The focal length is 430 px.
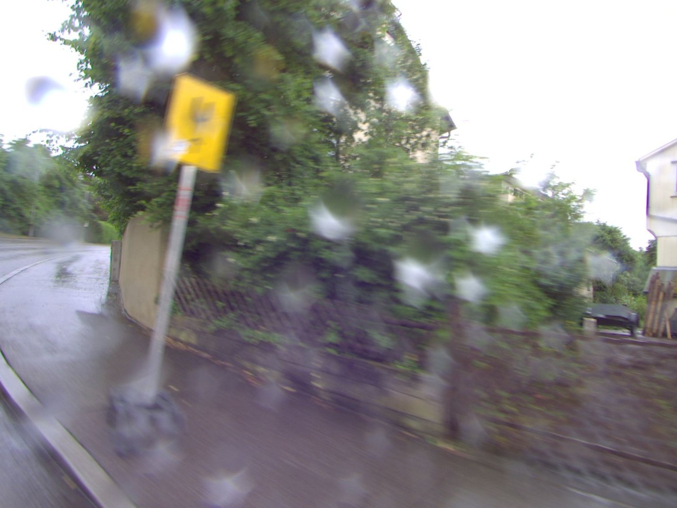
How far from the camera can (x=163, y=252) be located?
23.7 ft

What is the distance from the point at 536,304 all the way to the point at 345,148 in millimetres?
3931

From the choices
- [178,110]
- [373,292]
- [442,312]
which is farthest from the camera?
[373,292]

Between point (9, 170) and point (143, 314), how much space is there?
1764 inches

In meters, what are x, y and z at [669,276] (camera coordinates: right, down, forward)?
(11.07, 0.71, 13.83)

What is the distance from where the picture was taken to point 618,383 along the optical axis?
256 inches

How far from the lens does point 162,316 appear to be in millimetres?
7059

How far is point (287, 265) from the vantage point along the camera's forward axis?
5.86 metres

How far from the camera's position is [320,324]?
5.20 m

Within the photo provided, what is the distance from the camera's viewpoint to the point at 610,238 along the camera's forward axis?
31.2m

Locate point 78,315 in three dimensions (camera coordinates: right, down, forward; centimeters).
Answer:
(-436, 101, 757)

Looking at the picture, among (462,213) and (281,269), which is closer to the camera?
(462,213)

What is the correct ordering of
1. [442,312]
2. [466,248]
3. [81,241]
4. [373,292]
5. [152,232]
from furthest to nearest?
[81,241] → [152,232] → [373,292] → [442,312] → [466,248]

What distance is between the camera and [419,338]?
478cm

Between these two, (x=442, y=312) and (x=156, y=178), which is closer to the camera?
(x=442, y=312)

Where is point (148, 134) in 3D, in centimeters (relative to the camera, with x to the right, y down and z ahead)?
(-314, -190, 743)

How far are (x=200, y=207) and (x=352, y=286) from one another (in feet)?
10.7

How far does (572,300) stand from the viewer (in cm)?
723

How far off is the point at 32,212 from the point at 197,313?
48.4 metres

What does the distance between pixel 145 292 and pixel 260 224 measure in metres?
3.10

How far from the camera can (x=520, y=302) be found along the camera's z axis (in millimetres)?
6343

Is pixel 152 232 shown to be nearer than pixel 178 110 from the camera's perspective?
No

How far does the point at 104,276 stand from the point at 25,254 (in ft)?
35.3
